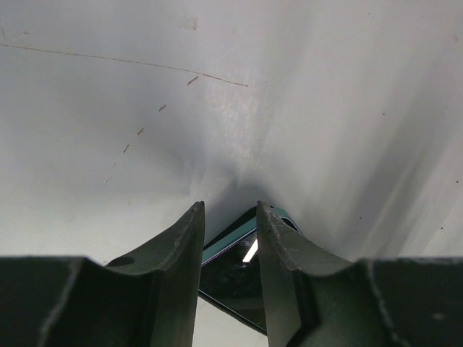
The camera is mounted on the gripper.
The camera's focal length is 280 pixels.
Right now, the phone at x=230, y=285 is 2.5in from the gripper tips.
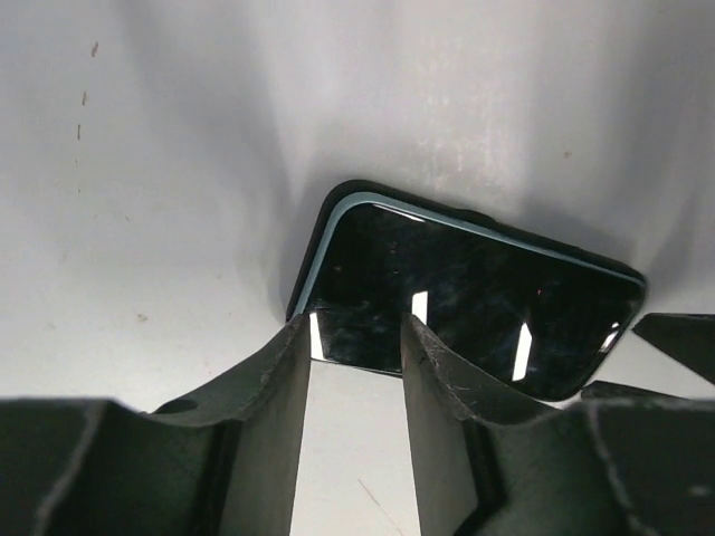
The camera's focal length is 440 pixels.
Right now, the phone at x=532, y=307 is 3.3in from the gripper tips.
